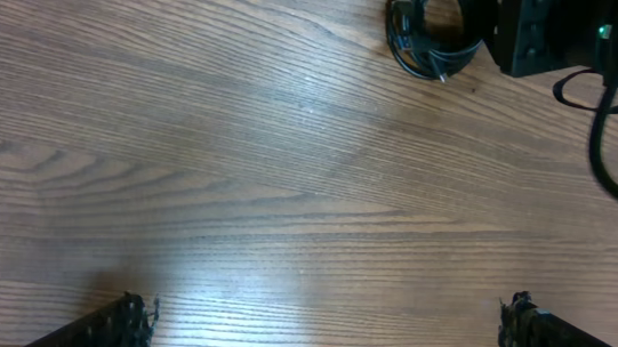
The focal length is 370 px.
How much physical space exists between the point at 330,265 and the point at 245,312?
0.10m

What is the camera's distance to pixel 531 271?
435 mm

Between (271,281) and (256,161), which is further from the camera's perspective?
(271,281)

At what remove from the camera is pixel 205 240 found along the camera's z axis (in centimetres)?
35.8

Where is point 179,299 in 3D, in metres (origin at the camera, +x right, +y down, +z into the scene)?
(-0.125, 0.123, 0.364)

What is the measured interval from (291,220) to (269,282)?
2.69 inches

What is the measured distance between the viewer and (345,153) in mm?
368

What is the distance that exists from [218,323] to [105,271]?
0.12 meters

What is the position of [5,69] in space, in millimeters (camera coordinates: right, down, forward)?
(-238, -82, 307)

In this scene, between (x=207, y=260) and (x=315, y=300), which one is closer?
(x=207, y=260)

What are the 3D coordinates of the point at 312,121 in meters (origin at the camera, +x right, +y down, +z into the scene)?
(0.004, -0.049, 0.357)

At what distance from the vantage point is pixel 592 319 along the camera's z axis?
468 mm

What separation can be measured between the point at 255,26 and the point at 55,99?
175 millimetres

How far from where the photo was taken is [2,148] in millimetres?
316

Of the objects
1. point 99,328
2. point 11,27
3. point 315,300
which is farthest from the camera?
point 315,300

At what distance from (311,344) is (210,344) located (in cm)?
10.5

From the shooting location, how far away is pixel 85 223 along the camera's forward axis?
0.34 metres

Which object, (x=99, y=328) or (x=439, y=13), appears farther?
(x=439, y=13)

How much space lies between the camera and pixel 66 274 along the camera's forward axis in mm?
341

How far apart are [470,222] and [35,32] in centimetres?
44.1

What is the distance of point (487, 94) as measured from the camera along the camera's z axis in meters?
0.38

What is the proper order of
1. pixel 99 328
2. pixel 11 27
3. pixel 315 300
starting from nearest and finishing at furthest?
pixel 99 328, pixel 11 27, pixel 315 300

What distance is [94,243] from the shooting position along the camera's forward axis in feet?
1.12
